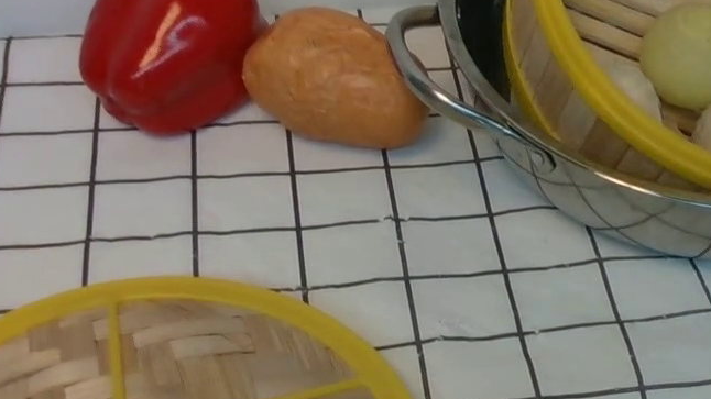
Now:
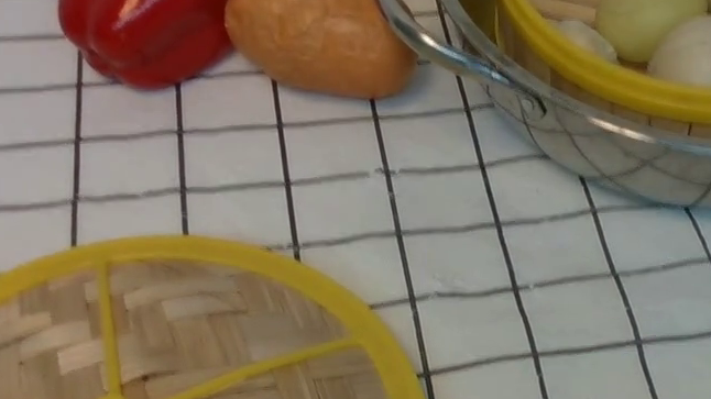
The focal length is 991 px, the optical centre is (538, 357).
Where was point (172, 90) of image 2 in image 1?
[187, 137]
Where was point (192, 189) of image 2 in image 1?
[203, 232]
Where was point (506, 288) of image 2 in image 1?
[512, 333]
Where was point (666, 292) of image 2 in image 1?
[670, 340]
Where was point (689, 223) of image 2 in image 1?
[693, 274]
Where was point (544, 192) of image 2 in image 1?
[551, 241]
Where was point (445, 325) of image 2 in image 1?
[450, 368]
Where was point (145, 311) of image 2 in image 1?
[154, 350]
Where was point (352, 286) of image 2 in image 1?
[359, 328]
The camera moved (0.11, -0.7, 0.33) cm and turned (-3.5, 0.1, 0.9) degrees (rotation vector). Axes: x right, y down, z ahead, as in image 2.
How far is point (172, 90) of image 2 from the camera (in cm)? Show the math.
Match in image 1: (187, 137)
Lens distortion: small
Corrected for the turn = (187, 137) rotated by (3.5, -0.1, -0.9) degrees = (176, 78)
Parallax in y = 78 - 90 = -12 px
Pixels from centre = 78 - 357 = -279 px
Depth = (focal length * move down - pixels from centre * move ahead) / parallax = (991 * (-0.7) - (-279) * 0.33) / (-12) = (-693.7 - (-92.07)) / (-12) = -601.63 / (-12) = 50.1 cm
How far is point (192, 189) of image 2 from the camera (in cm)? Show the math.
Match in image 1: (203, 232)
Lens distortion: small
Corrected for the turn = (203, 232) rotated by (3.5, -0.1, -0.9) degrees = (195, 175)
Parallax in y = 175 - 189 = -14 px
Pixels from centre = 175 - 357 = -182 px
Depth = (focal length * move down - pixels from centre * move ahead) / parallax = (991 * (-0.7) - (-182) * 0.33) / (-14) = (-693.7 - (-60.06)) / (-14) = -633.64 / (-14) = 45.3 cm
